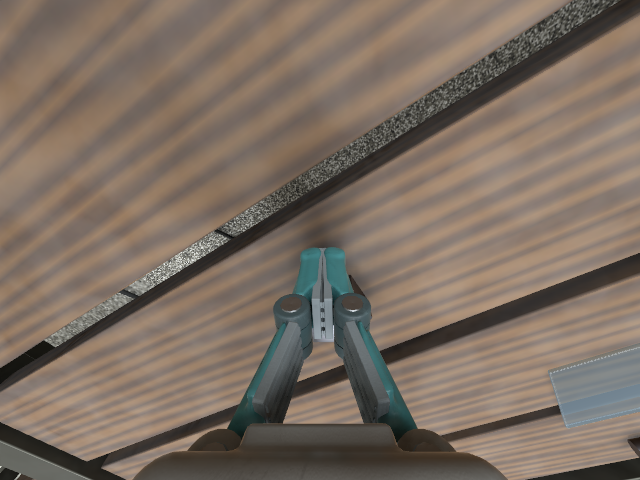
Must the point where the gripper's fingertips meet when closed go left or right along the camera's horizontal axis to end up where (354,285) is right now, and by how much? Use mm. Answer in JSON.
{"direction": "right", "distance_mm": 20}

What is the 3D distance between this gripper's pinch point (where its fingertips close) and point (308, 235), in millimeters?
30

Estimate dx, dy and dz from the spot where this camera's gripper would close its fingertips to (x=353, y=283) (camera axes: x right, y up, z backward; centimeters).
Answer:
(2.0, -0.7, -2.4)

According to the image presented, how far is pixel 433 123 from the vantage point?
5.45 inches

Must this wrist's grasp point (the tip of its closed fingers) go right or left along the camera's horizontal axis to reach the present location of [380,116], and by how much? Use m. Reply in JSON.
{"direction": "right", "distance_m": 0.027}

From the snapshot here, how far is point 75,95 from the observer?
0.118 metres

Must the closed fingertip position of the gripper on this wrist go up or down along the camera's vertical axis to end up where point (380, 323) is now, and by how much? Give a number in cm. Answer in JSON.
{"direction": "down", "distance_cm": 4.1}

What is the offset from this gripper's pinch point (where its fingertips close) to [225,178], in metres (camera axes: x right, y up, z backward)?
(-0.053, 0.055, 0.000)

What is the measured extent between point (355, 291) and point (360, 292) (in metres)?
0.012

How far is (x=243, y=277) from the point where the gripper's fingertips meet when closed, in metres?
0.062

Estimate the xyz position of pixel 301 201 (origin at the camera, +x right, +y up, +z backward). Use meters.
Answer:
(-0.012, 0.026, -0.166)

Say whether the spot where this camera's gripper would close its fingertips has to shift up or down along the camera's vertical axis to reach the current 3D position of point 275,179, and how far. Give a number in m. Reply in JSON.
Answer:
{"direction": "up", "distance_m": 0.054}

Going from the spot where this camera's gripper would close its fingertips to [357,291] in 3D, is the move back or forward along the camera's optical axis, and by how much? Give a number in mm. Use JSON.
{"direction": "forward", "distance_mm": 23}

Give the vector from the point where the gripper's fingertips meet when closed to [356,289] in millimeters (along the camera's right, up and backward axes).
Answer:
(22, -10, -23)

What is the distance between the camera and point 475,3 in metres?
0.100

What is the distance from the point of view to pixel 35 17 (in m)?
0.105

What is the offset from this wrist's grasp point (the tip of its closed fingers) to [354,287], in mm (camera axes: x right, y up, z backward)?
(20, -9, -21)

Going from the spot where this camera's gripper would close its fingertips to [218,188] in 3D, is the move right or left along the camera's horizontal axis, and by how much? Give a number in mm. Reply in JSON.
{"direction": "left", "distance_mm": 58}
